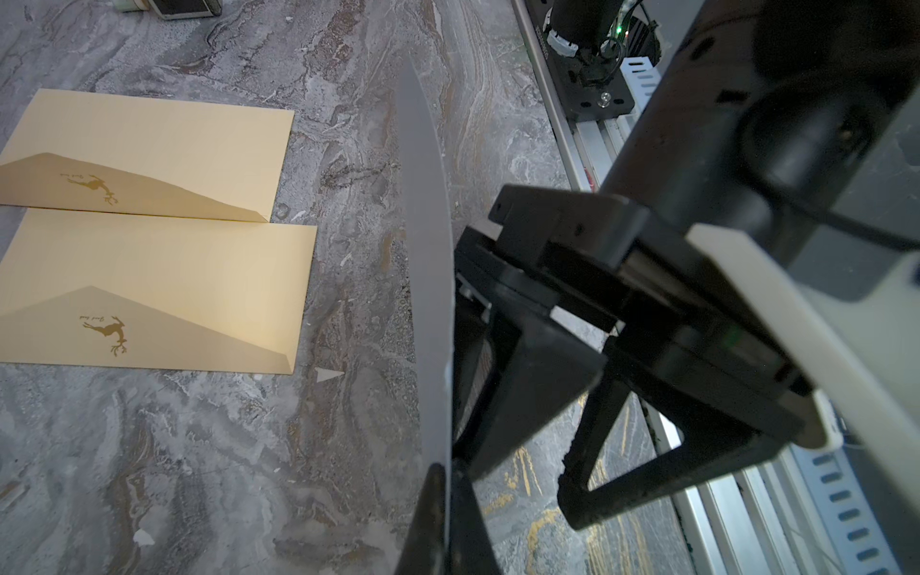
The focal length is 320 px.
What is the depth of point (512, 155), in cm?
29.3
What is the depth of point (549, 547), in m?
0.202
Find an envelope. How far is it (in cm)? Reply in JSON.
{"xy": [120, 280], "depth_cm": 23.4}
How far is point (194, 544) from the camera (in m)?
0.190
